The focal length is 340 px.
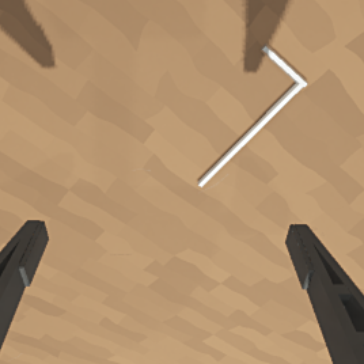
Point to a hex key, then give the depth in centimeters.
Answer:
(268, 114), 18.1 centimeters

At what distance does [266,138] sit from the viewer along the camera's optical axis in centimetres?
19.2

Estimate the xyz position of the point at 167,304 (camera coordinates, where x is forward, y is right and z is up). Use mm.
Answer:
(278, -11, -99)

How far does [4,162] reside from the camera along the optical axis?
19.7cm

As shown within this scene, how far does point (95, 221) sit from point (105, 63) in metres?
0.10

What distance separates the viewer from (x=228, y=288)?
0.877 ft

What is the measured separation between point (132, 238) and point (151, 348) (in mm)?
139

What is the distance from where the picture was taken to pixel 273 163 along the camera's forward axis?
202 mm

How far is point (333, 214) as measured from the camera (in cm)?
22.5

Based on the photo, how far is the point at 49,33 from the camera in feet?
0.52

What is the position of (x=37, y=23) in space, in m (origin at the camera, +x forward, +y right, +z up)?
(0.155, -0.067, 0.073)

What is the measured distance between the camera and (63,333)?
299mm

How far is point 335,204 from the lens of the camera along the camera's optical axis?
22.1 cm

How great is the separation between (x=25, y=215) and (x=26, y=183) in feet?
0.09
